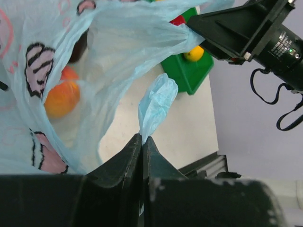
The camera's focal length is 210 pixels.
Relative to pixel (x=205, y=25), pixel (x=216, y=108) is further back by 24.6 in.
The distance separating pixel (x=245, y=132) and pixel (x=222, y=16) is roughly 26.0 in.
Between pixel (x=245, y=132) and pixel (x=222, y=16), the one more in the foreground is pixel (x=222, y=16).
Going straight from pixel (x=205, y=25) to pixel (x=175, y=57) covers 11.7 in.
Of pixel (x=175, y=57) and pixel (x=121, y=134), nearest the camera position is pixel (x=121, y=134).
